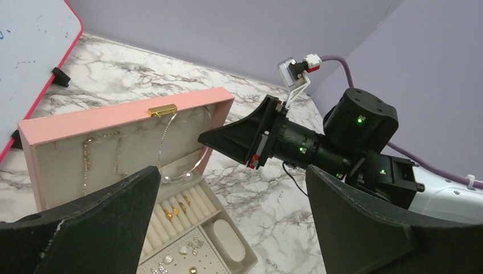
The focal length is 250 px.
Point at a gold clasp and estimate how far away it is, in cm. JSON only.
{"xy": [156, 111], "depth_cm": 25.2}
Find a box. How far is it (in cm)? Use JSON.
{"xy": [87, 146], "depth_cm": 23.9}
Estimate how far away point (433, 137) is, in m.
0.711
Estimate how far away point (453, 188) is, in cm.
28.7
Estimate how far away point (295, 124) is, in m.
0.336
